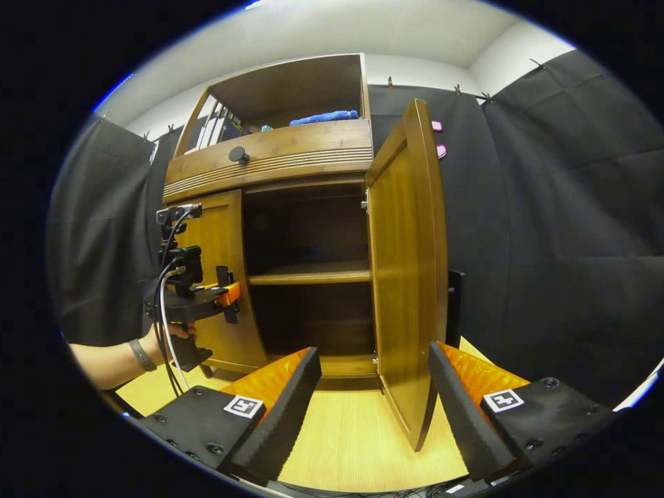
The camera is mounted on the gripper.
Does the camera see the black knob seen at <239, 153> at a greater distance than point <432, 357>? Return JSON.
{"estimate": true}
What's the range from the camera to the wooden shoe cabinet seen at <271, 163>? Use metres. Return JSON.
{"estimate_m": 0.433}
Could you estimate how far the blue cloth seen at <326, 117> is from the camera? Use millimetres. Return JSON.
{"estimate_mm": 448}
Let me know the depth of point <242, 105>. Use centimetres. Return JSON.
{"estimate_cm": 63.9}
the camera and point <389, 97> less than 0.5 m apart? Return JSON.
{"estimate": false}
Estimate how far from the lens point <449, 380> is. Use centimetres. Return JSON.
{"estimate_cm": 8.2}
